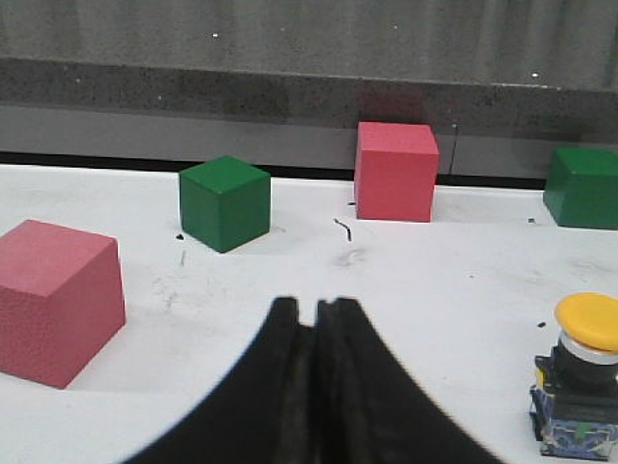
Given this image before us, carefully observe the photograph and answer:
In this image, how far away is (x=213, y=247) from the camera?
1.535 feet

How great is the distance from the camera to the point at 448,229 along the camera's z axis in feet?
1.672

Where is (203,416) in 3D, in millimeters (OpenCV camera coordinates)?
(-12, 22, 79)

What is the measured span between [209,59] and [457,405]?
14.00 inches

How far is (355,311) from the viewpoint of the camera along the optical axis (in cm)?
11.6

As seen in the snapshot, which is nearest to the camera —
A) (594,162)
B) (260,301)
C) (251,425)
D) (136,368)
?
(251,425)

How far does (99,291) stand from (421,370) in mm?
182

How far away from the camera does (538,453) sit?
0.325 m

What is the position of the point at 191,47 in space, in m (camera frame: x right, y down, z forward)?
(-0.106, -0.166, 0.588)

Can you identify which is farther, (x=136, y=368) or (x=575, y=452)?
(x=136, y=368)

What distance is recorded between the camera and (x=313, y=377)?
0.354 ft

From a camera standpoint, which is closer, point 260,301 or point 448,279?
point 260,301

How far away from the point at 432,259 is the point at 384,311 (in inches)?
2.93

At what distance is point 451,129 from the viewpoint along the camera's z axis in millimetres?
553

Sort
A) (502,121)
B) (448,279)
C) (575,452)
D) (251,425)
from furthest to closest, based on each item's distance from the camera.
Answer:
(502,121) → (448,279) → (575,452) → (251,425)

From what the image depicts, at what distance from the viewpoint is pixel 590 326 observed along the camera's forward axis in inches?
11.93

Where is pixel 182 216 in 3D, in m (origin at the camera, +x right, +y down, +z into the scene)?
(-0.092, -0.011, 0.481)

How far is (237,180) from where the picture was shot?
45.9 centimetres

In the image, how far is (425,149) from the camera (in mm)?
494

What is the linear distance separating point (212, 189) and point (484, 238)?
0.210 meters

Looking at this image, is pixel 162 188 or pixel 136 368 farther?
pixel 162 188

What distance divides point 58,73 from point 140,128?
0.253 feet

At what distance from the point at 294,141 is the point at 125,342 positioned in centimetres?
25.0
